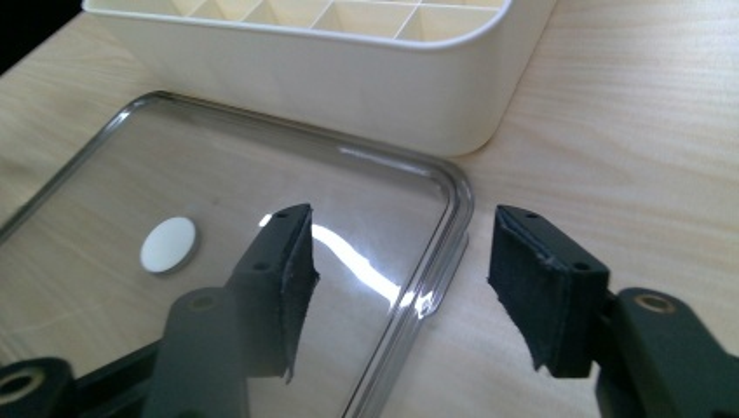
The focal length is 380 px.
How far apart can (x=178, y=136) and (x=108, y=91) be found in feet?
0.44

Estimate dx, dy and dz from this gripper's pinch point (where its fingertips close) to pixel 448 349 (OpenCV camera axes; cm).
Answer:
(2.4, 5.1, 4.3)

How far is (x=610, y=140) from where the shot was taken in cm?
18.8

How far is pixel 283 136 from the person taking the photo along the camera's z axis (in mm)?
249

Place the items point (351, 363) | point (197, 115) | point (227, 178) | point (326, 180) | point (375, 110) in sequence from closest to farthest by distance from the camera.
point (351, 363)
point (375, 110)
point (326, 180)
point (227, 178)
point (197, 115)

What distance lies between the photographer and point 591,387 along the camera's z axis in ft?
0.44

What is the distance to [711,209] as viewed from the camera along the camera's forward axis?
0.16 metres

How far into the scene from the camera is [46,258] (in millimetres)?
247

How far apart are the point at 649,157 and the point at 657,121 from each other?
2.4cm

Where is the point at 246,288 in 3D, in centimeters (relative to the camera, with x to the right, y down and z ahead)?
(-2.3, 1.5, 7.0)

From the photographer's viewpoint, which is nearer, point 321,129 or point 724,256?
point 724,256

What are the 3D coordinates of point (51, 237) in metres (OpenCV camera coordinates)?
(-0.217, 0.020, 0.257)

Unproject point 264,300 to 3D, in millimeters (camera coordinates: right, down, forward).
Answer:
(-19, 17, 70)

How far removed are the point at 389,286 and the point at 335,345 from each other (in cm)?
3.6

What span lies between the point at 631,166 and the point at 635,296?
138 mm

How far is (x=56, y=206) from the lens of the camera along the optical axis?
274 millimetres

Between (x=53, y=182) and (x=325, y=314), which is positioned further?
(x=53, y=182)

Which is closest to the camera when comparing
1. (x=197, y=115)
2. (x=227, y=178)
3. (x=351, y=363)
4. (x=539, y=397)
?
(x=539, y=397)

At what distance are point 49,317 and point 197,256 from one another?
97 millimetres

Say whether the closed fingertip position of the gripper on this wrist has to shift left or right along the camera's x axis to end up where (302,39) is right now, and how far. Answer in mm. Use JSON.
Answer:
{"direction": "left", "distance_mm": 39}

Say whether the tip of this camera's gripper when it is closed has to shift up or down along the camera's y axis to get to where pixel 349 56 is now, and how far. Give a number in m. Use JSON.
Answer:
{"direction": "up", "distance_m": 0.073}

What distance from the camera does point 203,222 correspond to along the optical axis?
227 millimetres

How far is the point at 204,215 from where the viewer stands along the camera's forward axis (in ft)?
0.76

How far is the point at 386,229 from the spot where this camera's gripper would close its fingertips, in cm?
8.1

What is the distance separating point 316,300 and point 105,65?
0.37 metres

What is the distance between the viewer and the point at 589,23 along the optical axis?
0.767 feet

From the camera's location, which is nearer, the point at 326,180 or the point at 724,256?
the point at 724,256
